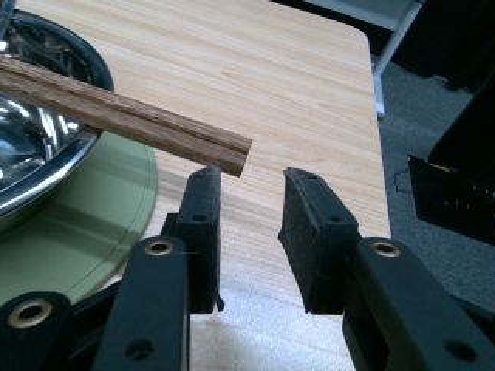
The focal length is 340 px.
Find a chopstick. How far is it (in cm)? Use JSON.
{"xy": [109, 112], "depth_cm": 11.6}
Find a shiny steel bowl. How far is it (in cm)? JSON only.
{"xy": [31, 144], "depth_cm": 15.9}
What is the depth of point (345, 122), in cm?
24.1
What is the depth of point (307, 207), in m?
0.084
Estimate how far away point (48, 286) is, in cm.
12.5
